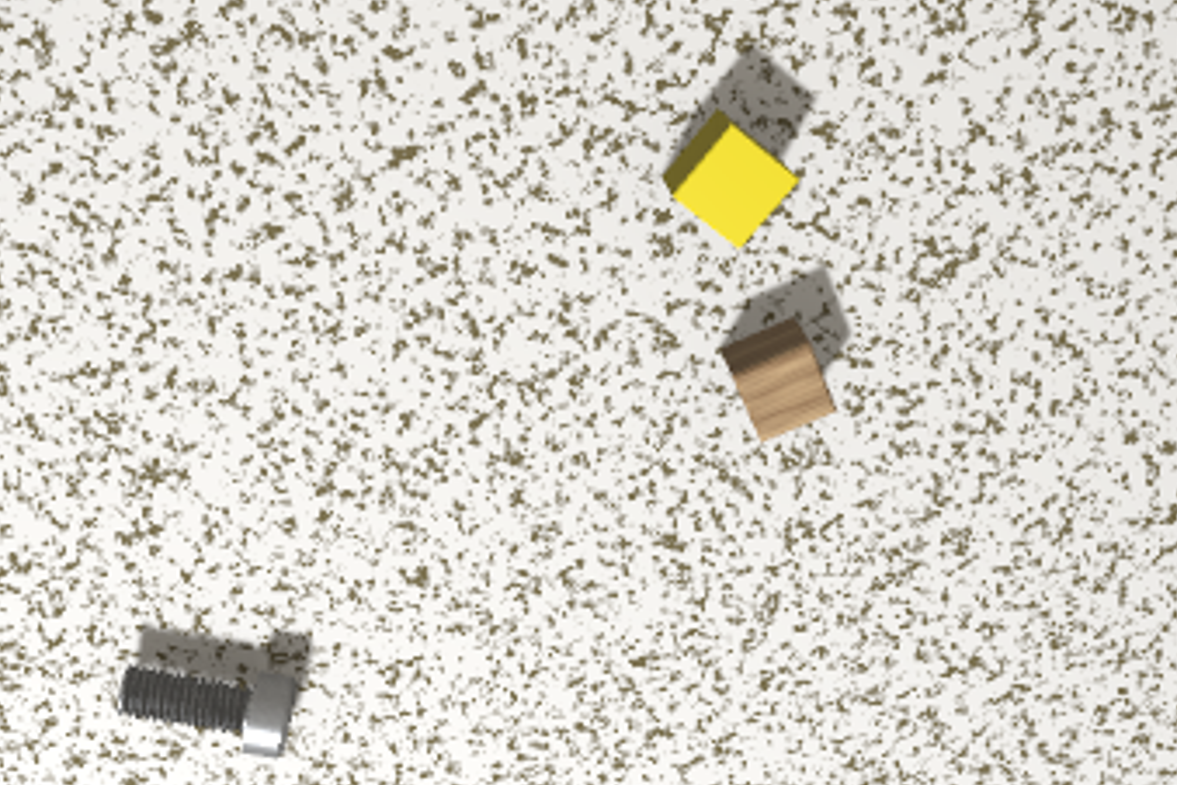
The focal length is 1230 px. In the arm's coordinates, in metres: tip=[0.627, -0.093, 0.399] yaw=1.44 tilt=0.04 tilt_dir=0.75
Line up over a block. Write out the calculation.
Block: pixel (727, 178)
Going straight down, the gripper lands at: (508, 88)
Offset right in the image ≈ 0.067 m
Offset up in the image ≈ -0.023 m
Image right, in the arm's axes = (cos(yaw), sin(yaw)) = (cos(1.44), sin(1.44)) = (0.130, 0.991)
Image up, in the arm's axes = (-sin(yaw), cos(yaw)) = (-0.991, 0.130)
Move = offset right * image right + offset up * image up = 0.067 * (0.130, 0.991) + (-0.023) * (-0.991, 0.130) = (0.032, 0.063) m
Target = tip + move = (0.627, -0.093) + (0.032, 0.063) = (0.659, -0.030) m
Distance to move = sqrt(0.032^2 + 0.063^2) = 0.071 m
Lined up to begin with (within 0.02 m)? 0.071 >= 0.02, so no
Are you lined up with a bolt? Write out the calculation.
Bolt: pixel (213, 706)
Going straight down, the gripper lands at: (508, 88)
Offset right in the image ≈ -0.110 m
Offset up in the image ≈ -0.223 m
Image right, in the arm's axes = (cos(yaw), sin(yaw)) = (cos(1.44), sin(1.44)) = (0.130, 0.991)
Image up, in the arm's axes = (-sin(yaw), cos(yaw)) = (-0.991, 0.130)
Move = offset right * image right + offset up * image up = -0.110 * (0.130, 0.991) + (-0.223) * (-0.991, 0.130) = (0.207, -0.138) m
Target = tip + move = (0.627, -0.093) + (0.207, -0.138) = (0.834, -0.231) m
Distance to move = sqrt(0.207^2 + (-0.138)^2) = 0.249 m
Lined up (within 0.02 m)? 0.249 >= 0.02, so no
